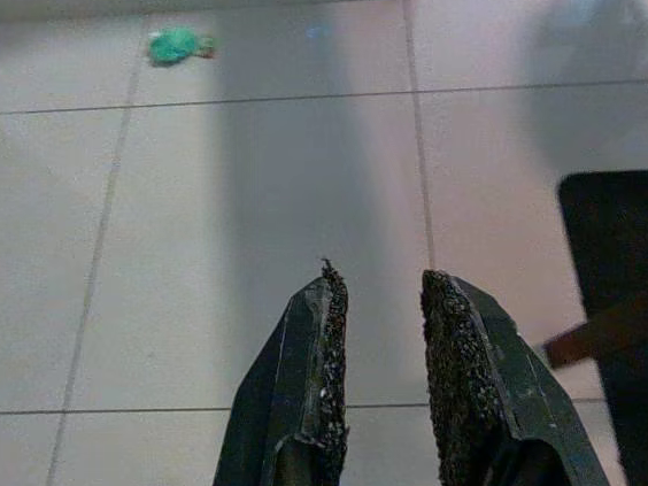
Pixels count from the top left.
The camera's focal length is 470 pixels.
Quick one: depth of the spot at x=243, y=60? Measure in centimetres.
It's about 96.2 centimetres away.
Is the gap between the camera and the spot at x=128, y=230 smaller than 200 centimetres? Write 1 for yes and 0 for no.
1
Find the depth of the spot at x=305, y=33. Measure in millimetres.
978 millimetres from the camera.
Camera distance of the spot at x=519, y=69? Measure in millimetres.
889 millimetres.
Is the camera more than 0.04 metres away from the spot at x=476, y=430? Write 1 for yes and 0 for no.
1
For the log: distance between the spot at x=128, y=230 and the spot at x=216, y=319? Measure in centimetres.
~24.2 centimetres
